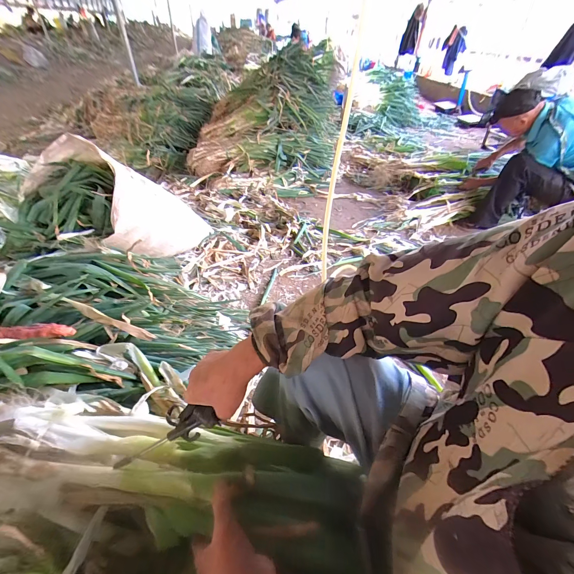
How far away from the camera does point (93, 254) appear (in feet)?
2.83

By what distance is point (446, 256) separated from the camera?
294 mm

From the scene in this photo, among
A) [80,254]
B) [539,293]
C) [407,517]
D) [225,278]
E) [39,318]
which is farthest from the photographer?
[225,278]

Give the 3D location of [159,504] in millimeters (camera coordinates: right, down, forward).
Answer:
(-188, 321, 408)

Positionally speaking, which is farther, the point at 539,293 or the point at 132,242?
the point at 132,242

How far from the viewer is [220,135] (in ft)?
7.74

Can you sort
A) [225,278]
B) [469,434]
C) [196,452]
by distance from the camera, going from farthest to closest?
1. [225,278]
2. [196,452]
3. [469,434]

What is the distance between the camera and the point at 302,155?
2169mm

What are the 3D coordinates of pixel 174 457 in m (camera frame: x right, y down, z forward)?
(-0.190, 0.289, 0.469)

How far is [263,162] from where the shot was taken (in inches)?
84.76

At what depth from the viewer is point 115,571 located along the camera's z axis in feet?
1.41

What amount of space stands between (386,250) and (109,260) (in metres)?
1.38

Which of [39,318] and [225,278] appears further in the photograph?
[225,278]

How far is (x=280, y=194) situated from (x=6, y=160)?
1664mm

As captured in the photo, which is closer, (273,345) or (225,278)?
(273,345)

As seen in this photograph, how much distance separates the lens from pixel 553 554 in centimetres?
15.5

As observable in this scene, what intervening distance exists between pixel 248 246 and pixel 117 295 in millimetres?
832

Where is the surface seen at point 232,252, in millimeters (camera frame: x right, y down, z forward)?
(-296, -186, 1508)

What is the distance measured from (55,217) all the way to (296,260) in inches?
40.03

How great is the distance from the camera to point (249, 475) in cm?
41.4

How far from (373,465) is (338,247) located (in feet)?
4.34

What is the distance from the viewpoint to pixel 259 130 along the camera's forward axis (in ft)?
7.49

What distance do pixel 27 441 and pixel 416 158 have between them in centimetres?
261.5
